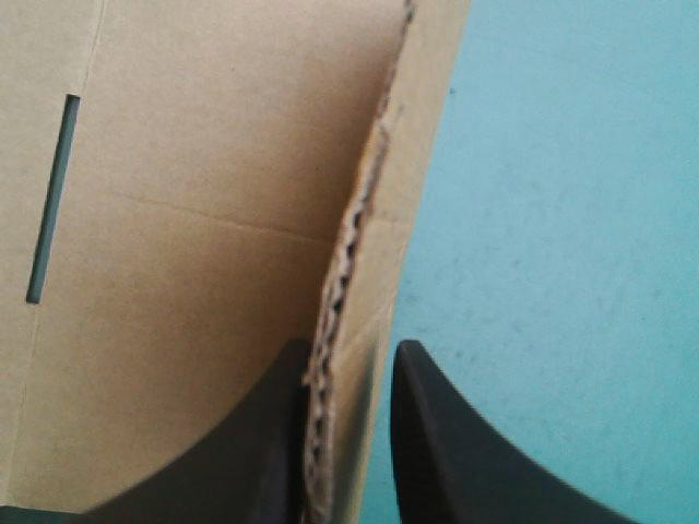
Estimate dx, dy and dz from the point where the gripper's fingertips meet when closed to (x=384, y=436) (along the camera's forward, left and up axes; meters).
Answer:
(0.061, -0.011, -0.035)

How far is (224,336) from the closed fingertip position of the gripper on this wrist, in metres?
0.062

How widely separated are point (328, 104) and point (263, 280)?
0.059m

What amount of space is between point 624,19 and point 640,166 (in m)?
0.051

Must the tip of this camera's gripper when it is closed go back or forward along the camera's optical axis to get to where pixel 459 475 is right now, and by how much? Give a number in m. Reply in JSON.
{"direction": "back", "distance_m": 0.052}

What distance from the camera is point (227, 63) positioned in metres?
0.164

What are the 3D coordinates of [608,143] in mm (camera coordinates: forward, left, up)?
(191, -91, 33)

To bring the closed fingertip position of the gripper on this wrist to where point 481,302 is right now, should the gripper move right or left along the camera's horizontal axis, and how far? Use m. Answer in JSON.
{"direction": "right", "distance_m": 0.044}

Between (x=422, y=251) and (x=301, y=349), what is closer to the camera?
(x=301, y=349)

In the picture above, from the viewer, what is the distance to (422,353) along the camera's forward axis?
0.364 feet

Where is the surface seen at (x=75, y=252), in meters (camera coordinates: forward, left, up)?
(0.159, 0.080, -0.005)

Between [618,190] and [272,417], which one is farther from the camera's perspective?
[618,190]

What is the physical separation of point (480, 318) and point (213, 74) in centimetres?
11.7

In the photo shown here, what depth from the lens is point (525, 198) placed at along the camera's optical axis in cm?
18.6

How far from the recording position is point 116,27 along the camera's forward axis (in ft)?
0.515

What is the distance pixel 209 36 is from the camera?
0.162 m

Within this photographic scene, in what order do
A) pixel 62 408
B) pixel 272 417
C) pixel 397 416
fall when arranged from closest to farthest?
pixel 272 417 → pixel 397 416 → pixel 62 408

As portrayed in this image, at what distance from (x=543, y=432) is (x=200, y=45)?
0.174m

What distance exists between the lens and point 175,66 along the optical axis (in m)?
0.161

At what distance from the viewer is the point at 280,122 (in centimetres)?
16.8

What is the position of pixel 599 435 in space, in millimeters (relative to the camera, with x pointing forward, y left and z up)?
(199, -92, -72)

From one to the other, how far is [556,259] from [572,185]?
0.087 ft

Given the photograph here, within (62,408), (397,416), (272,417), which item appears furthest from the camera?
(62,408)

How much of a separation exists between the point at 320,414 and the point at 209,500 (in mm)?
31

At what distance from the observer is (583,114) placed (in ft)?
0.617

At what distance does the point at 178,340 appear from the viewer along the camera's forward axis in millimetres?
167
